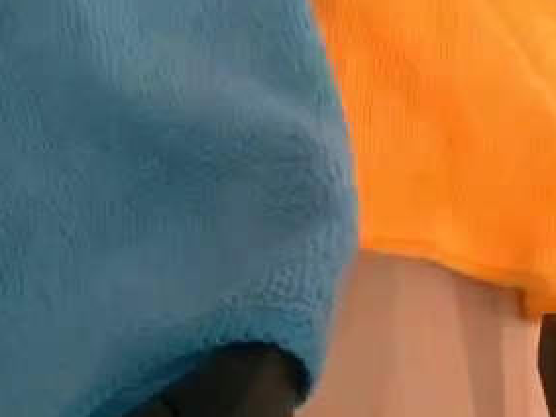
Operator: Could you estimate how far the point at 431,195 is from the camera?
Robot: approximately 20.4 centimetres
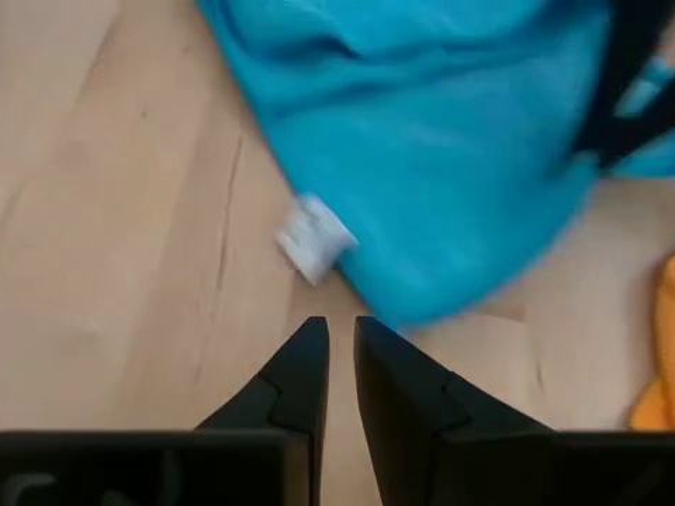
Operator: Could you estimate how far the point at 297,99 is from the camera?
Robot: approximately 18.2 centimetres
